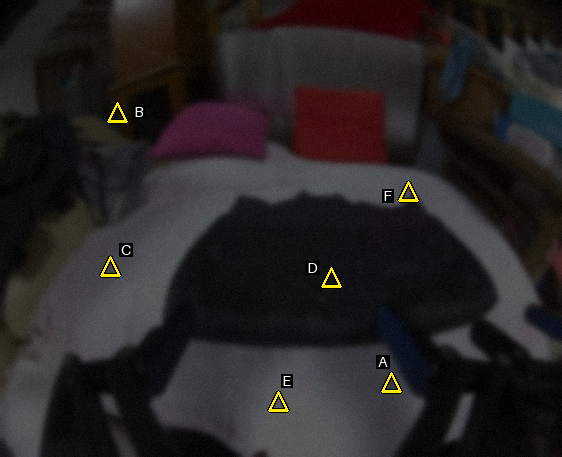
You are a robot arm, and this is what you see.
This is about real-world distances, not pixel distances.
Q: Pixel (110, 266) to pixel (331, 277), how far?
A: 491 mm.
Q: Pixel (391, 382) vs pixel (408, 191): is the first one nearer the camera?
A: Yes.
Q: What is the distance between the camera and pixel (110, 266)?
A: 431 mm.
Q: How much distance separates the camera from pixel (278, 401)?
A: 226 mm.
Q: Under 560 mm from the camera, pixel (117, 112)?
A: No.
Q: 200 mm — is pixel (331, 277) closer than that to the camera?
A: No.
